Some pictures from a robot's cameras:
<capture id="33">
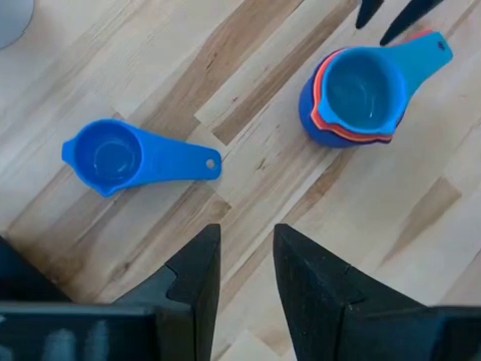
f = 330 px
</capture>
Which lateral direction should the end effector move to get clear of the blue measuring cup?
Left
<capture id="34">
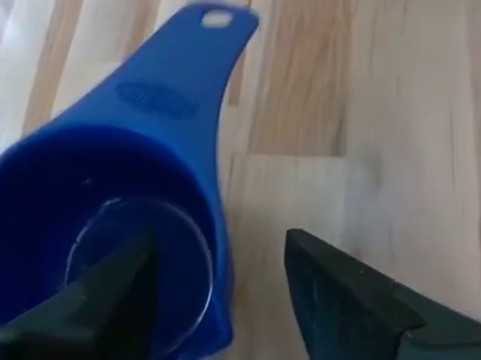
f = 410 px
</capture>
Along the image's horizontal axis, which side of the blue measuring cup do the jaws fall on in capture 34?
Right
